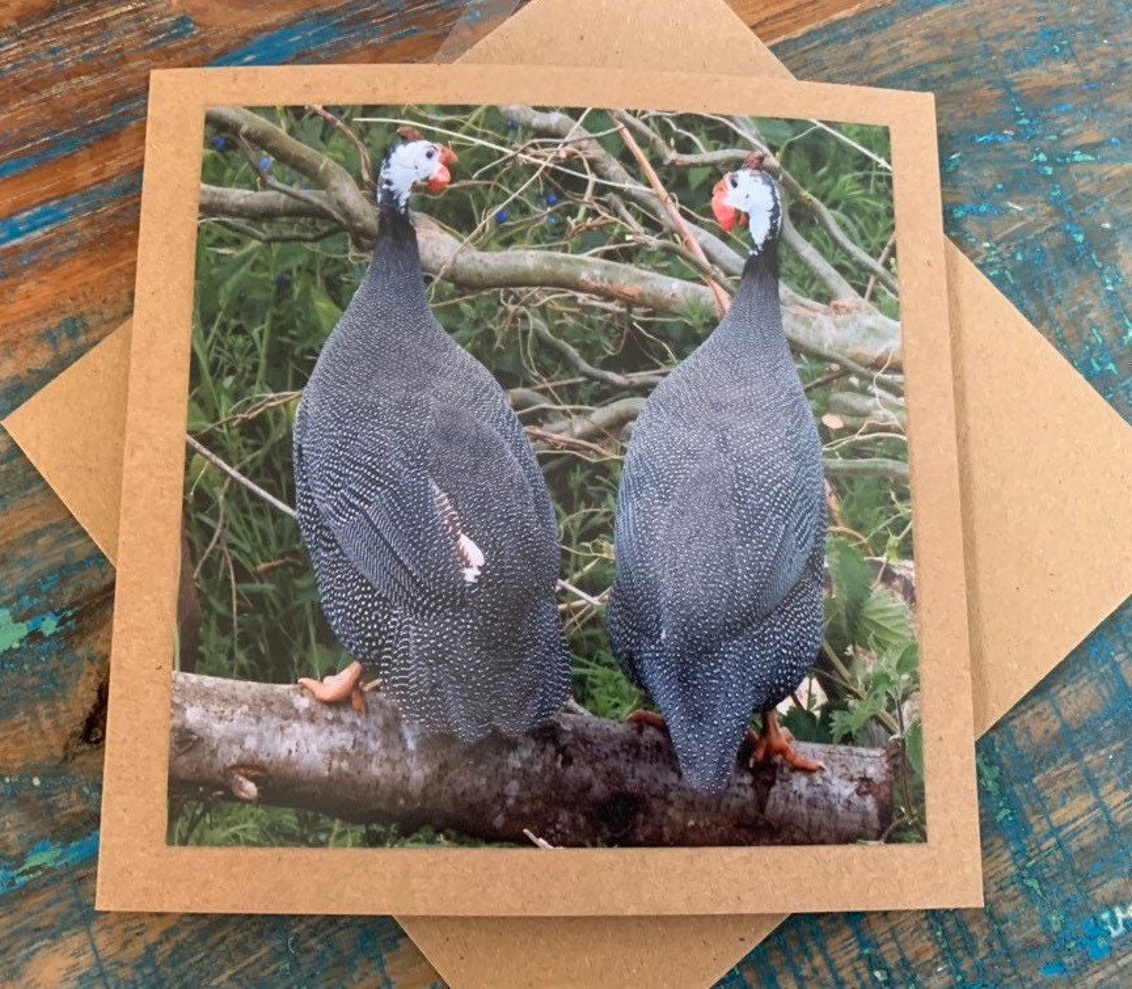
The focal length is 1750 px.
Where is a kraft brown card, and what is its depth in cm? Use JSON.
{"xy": [577, 740], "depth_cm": 30.6}
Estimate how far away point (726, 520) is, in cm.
31.3
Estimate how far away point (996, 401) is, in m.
0.329
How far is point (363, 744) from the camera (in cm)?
30.2
